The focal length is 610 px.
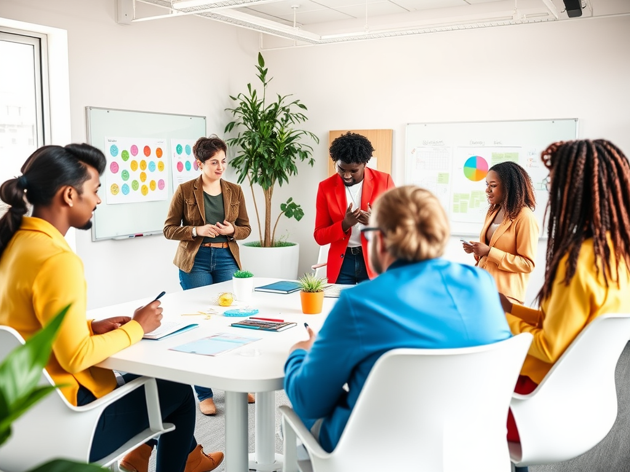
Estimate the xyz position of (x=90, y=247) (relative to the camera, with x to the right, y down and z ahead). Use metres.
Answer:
(-1.67, 0.08, 4.54)

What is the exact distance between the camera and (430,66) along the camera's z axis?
5562 mm

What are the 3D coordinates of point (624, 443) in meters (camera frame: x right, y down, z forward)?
(1.55, 1.04, 3.05)

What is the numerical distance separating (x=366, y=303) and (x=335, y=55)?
5.04 m

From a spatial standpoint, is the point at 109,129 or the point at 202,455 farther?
the point at 109,129

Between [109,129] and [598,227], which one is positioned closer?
[598,227]

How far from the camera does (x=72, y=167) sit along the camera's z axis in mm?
1913

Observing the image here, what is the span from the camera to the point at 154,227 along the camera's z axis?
511 centimetres

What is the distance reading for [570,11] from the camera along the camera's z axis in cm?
425

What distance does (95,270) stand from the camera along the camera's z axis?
459 cm

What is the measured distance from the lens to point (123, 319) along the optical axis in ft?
6.87

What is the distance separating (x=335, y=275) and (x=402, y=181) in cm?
255

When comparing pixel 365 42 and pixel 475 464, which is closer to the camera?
pixel 475 464

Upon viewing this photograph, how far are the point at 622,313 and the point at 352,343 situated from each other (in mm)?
787

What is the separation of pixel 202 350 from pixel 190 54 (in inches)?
160

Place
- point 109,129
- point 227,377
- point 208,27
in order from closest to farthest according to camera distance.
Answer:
point 227,377, point 109,129, point 208,27

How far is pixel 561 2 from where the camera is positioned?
15.5ft

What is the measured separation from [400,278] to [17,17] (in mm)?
3624

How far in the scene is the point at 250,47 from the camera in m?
6.17

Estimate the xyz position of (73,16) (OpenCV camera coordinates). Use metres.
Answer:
(-1.69, -1.54, 4.27)

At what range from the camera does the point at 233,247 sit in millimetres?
3619

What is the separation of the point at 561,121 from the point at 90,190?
4.26m

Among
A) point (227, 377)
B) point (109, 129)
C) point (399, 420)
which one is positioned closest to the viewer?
point (399, 420)
